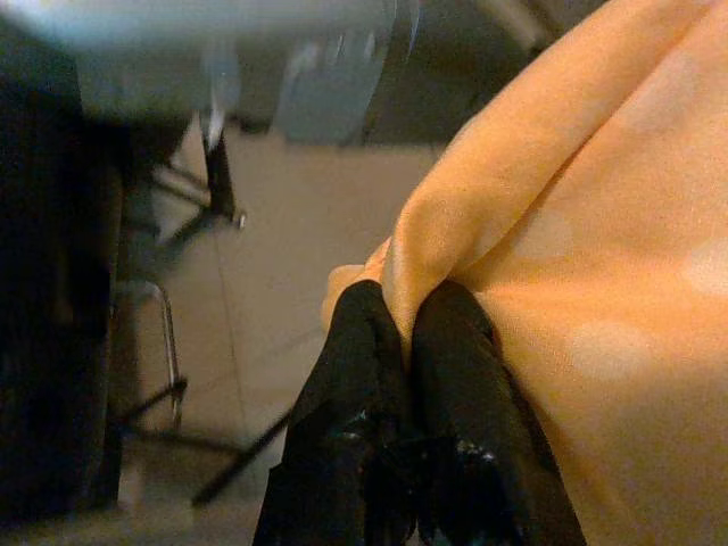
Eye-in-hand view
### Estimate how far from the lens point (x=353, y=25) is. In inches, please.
Around 7.1 inches

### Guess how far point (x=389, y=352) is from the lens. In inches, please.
Around 2.7 inches

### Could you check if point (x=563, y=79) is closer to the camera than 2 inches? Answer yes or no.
No

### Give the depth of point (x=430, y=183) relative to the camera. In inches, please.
Around 3.1 inches

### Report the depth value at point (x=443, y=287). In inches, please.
Around 3.1 inches

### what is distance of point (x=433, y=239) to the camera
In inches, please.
Around 3.0 inches

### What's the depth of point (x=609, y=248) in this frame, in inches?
Around 3.1 inches

